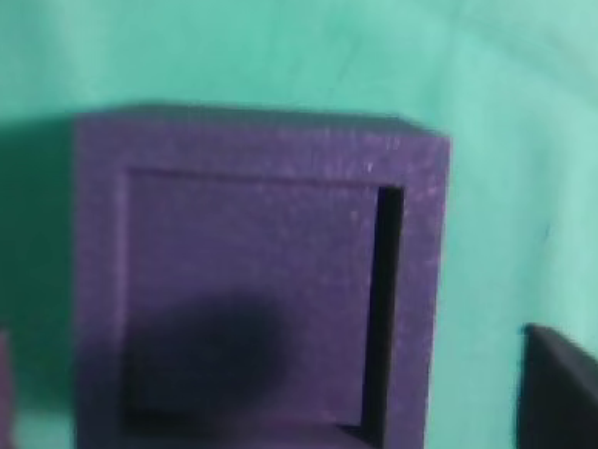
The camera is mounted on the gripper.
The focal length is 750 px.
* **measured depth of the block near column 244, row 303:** 179 millimeters
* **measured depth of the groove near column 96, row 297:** 177 millimeters
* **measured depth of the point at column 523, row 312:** 262 millimeters
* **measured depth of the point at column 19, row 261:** 258 millimeters
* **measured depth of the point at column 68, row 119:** 247 millimeters
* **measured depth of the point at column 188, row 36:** 241 millimeters
